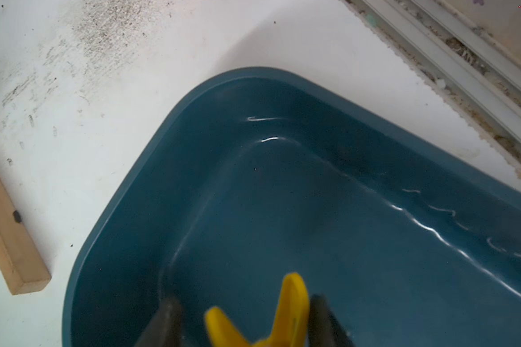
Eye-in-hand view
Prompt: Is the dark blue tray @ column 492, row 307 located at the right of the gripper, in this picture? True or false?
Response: True

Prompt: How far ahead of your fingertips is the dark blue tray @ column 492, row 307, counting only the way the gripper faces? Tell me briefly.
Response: About 3.1 cm.

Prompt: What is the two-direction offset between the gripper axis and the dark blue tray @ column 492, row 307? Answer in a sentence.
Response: The gripper should go 11.6 cm to the right and 4.0 cm down.

